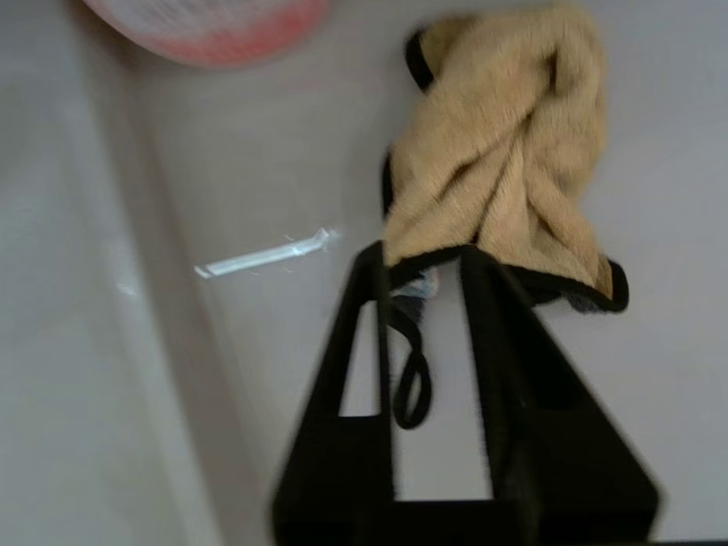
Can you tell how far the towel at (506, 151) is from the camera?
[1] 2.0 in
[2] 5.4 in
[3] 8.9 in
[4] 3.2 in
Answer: [3]
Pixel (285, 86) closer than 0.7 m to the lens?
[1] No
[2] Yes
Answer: [2]
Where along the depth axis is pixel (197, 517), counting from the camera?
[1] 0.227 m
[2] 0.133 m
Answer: [1]
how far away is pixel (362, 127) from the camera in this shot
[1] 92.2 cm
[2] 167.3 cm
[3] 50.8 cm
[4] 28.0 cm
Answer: [4]
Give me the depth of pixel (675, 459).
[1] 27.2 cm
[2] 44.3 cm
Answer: [1]
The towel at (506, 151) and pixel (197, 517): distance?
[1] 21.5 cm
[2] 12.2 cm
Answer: [1]
